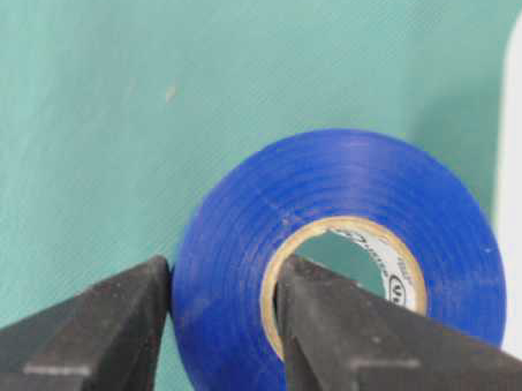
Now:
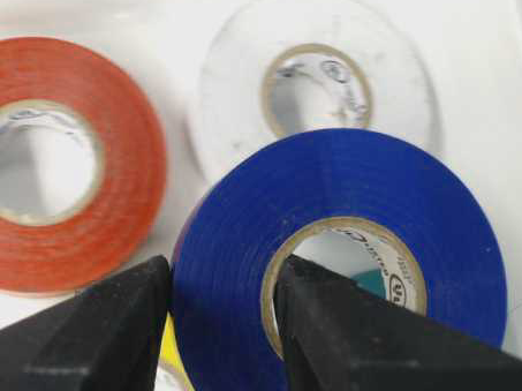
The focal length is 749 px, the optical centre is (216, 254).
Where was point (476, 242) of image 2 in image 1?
moved
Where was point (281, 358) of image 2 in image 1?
moved
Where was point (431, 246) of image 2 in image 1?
moved
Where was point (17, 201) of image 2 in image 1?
out of view
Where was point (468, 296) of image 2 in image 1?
moved
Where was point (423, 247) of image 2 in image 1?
moved
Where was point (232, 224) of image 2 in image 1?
moved
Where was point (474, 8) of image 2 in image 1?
out of view
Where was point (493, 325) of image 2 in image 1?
moved
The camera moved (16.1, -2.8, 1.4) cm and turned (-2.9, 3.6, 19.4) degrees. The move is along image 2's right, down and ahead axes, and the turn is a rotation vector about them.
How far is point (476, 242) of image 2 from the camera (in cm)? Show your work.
Match in image 1: it moved, so can't triangulate
Depth by eye ≈ 14.8 cm
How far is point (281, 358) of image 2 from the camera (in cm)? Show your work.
Match in image 1: it moved, so can't triangulate
Depth by eye ≈ 14.5 cm
